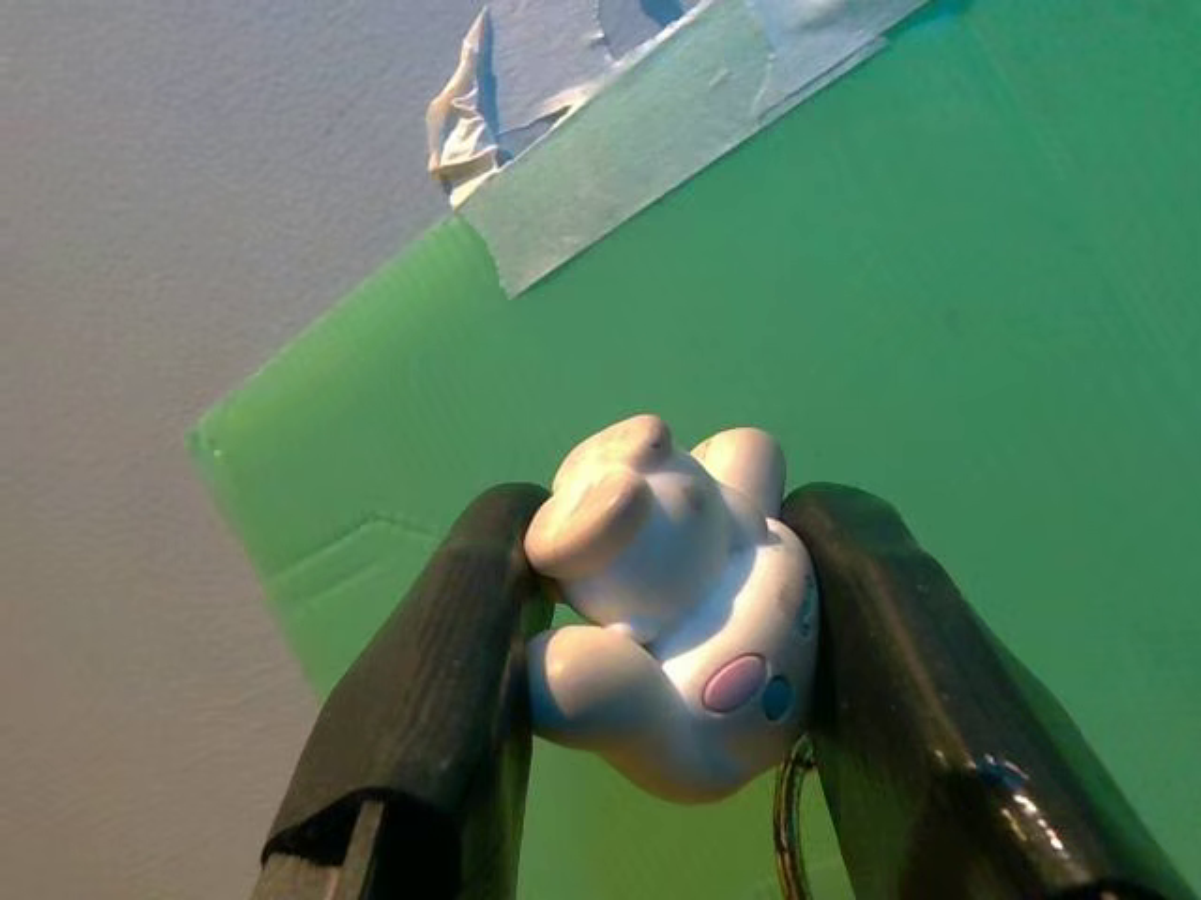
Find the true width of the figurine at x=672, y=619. 2.5 centimeters
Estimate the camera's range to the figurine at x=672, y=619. 7.6 centimeters
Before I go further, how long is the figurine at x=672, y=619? 3.8 centimeters
